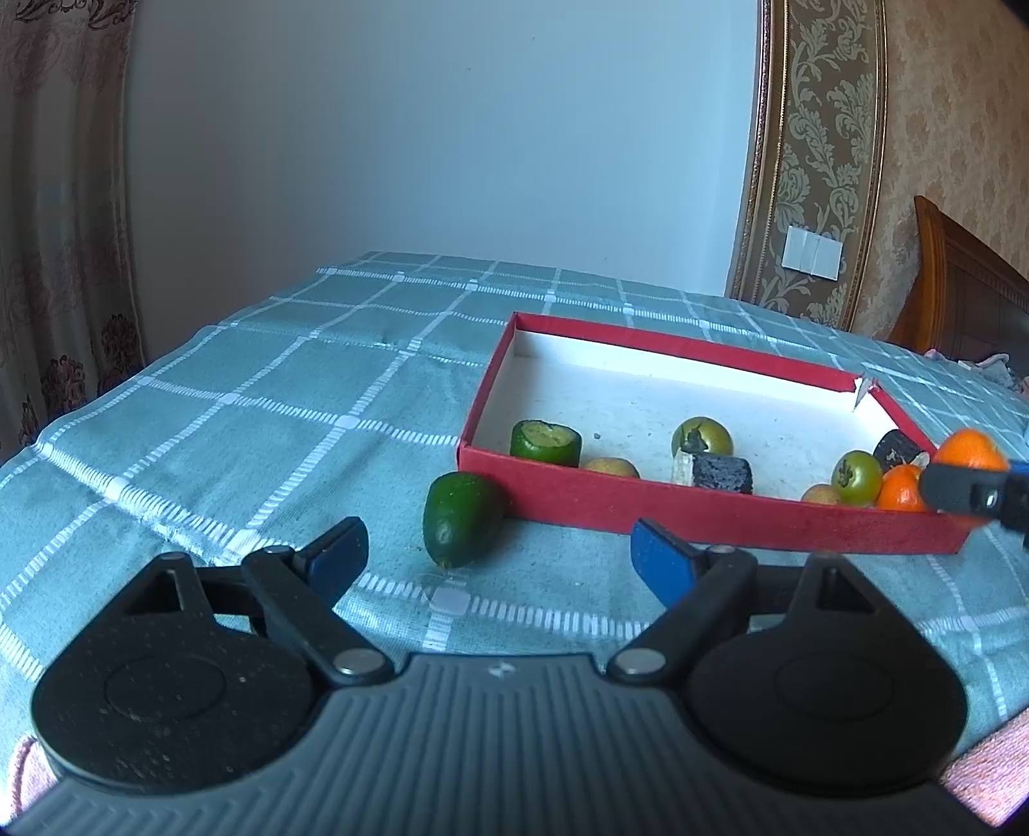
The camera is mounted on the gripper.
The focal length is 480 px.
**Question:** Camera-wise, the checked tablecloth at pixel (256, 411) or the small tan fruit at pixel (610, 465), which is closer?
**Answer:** It's the small tan fruit.

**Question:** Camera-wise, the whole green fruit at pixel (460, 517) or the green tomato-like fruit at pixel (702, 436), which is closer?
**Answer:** It's the whole green fruit.

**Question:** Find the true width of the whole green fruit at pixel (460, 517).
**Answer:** Best guess: 2.9 cm.

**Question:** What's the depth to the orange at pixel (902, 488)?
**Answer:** Approximately 19.8 cm.

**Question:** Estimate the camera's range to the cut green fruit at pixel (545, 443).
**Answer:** The depth is 20.4 cm.

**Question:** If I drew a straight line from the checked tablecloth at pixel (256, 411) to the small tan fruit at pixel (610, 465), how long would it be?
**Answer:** It's about 20.5 cm.

